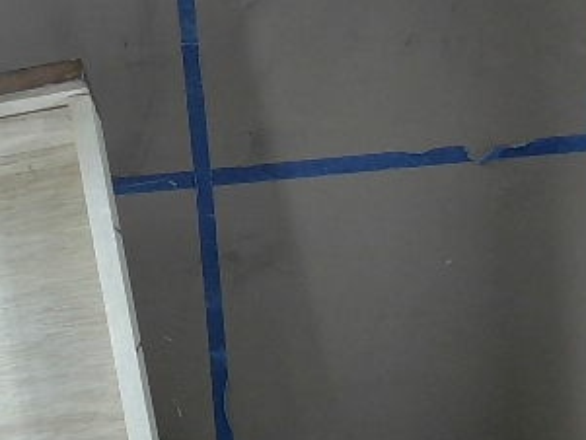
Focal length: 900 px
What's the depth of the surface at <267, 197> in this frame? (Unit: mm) 523 millimetres
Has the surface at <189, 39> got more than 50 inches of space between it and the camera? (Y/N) N
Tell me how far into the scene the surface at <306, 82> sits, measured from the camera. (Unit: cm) 52.1 centimetres
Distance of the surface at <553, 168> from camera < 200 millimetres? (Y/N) N
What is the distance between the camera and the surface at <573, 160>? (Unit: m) 0.545 metres
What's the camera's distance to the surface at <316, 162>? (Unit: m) 0.525 metres
